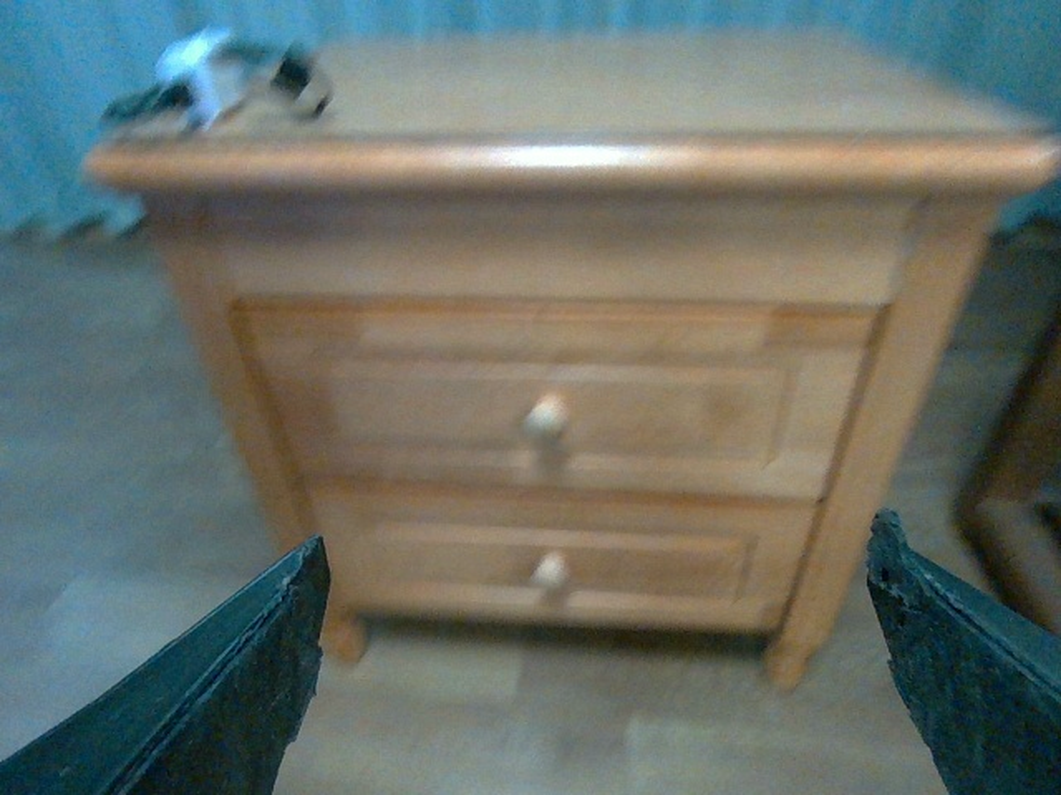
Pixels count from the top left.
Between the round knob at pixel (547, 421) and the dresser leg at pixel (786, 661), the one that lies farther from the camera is the dresser leg.
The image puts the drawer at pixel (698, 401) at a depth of 402 mm.
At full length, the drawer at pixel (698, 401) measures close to 361 mm.
